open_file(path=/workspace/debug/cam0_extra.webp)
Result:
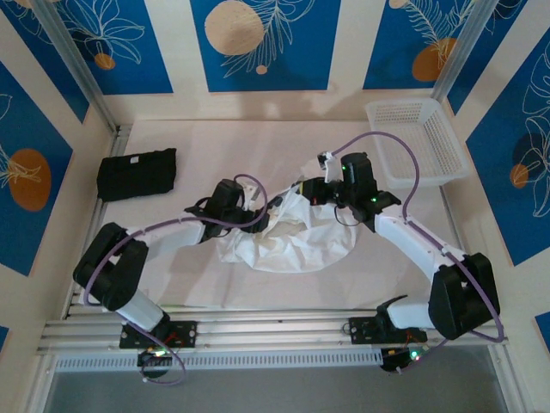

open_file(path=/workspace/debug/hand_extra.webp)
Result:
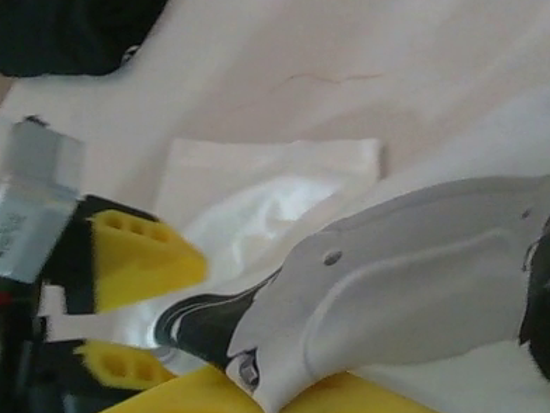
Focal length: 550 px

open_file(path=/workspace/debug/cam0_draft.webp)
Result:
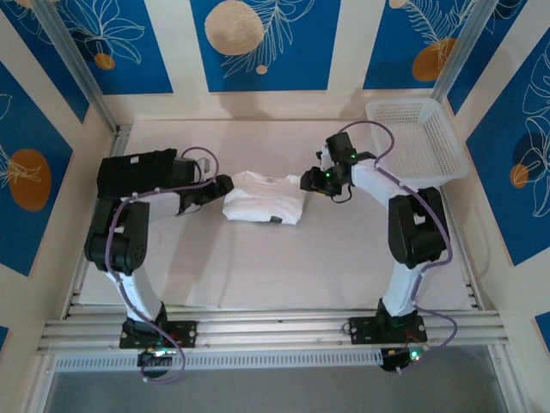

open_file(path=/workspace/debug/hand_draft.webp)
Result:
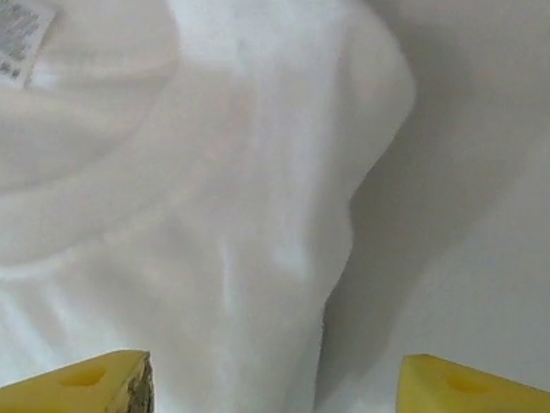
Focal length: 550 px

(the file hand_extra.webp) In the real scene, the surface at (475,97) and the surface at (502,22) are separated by 49 millimetres, point to point.
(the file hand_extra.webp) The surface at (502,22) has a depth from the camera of 310 millimetres.
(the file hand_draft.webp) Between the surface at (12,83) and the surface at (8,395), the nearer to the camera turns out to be the surface at (8,395).
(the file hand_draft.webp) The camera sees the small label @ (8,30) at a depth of 173 millimetres.
